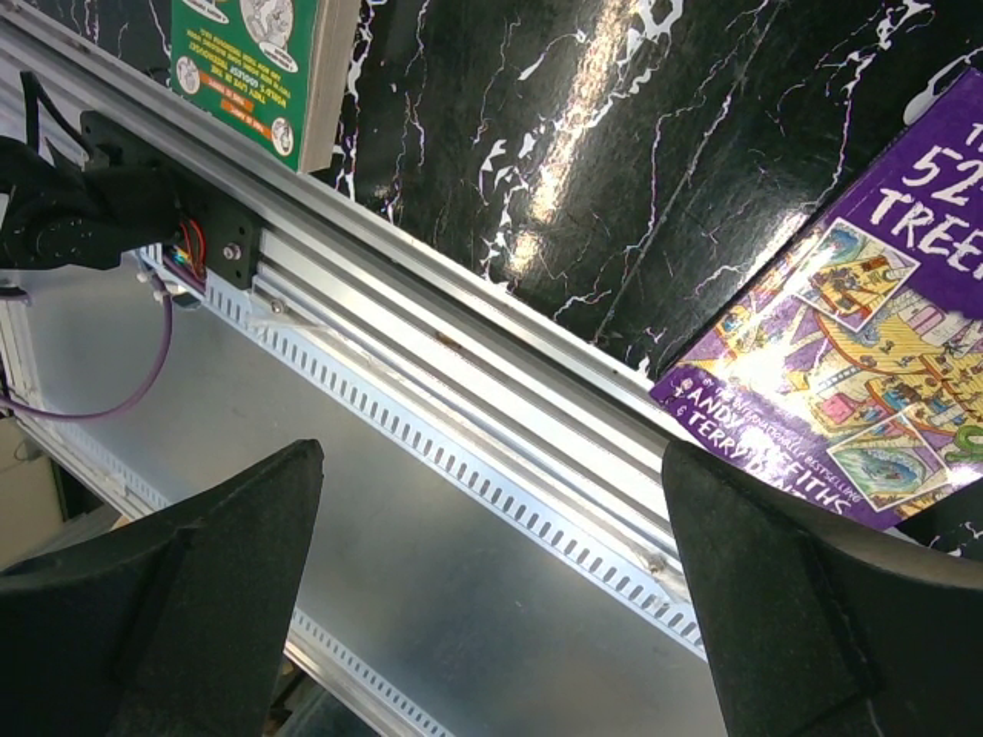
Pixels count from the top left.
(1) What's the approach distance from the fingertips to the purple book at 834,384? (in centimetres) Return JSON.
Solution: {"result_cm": 9.9}
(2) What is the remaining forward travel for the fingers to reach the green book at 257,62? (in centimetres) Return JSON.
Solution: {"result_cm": 30.3}
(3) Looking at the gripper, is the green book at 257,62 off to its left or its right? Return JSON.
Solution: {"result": "left"}
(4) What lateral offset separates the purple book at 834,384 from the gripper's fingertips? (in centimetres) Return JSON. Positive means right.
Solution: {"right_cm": 16.4}
